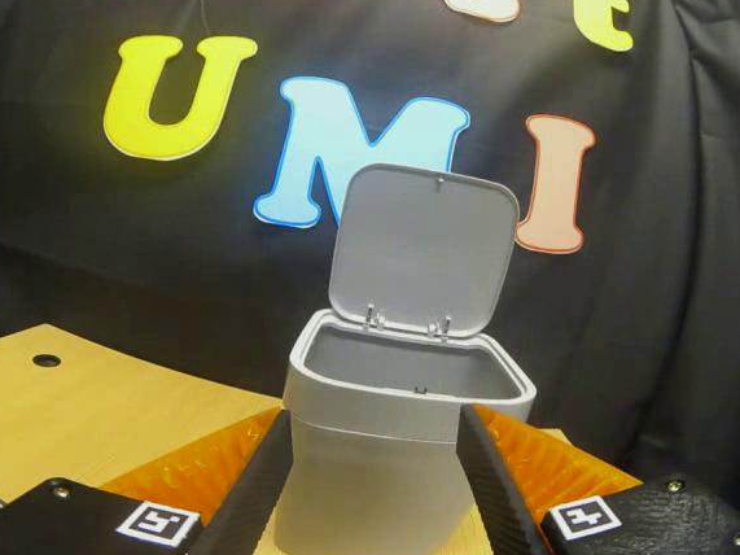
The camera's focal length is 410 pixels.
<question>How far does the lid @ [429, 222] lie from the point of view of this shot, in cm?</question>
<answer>Maybe 43.2 cm.</answer>
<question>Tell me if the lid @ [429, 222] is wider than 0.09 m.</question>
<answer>Yep</answer>
